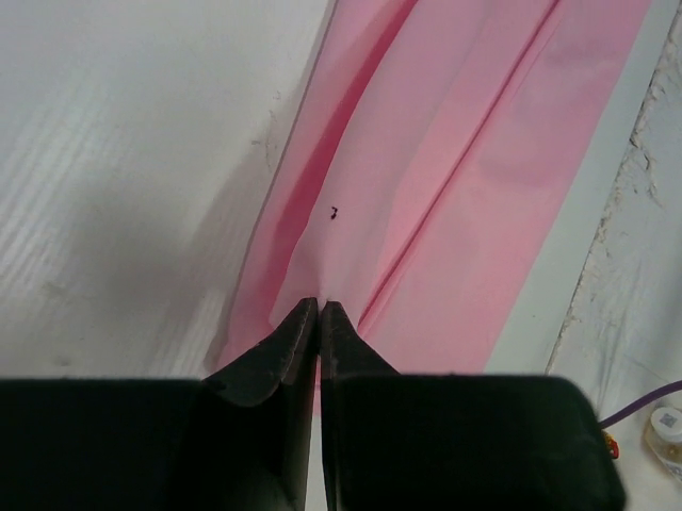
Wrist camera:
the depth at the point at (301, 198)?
20.4 cm

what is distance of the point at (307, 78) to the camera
20.3 cm

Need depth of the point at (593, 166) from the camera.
33.9 cm

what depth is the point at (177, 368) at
19.1 cm

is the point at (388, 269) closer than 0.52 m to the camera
yes

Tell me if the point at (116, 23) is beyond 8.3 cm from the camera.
yes

